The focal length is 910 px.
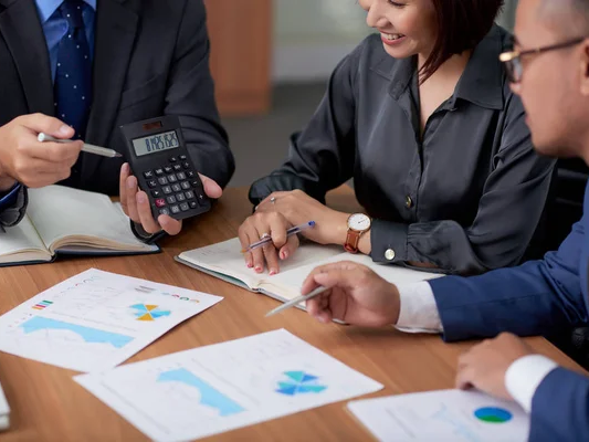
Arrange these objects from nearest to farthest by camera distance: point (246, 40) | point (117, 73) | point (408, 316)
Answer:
point (408, 316) < point (117, 73) < point (246, 40)

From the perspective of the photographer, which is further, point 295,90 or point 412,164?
point 295,90

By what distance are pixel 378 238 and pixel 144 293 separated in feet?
1.36

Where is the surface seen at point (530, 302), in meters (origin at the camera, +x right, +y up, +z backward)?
(0.35, -0.12, -1.35)

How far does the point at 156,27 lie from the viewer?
1927 millimetres

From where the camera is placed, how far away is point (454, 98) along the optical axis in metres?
1.64

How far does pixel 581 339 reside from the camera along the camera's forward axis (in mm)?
1569

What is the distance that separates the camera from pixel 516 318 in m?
1.33

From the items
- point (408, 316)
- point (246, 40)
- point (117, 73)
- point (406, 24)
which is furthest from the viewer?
point (246, 40)

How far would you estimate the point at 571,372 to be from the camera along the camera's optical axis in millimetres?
1064

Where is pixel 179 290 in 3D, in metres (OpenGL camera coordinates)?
(-0.18, -0.11, -1.42)

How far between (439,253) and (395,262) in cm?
8

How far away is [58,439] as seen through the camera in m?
1.01

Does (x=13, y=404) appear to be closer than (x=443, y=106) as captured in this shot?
Yes

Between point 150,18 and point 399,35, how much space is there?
0.58m

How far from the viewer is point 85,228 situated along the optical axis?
1.59 m

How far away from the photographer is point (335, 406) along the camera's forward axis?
110 cm

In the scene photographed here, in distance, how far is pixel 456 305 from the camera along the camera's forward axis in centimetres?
131

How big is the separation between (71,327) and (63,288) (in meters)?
0.15

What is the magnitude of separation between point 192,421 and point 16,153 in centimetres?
63

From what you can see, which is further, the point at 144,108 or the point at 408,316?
the point at 144,108

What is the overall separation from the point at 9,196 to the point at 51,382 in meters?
0.54

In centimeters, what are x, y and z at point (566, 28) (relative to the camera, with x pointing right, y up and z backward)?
(34, 24, -114)
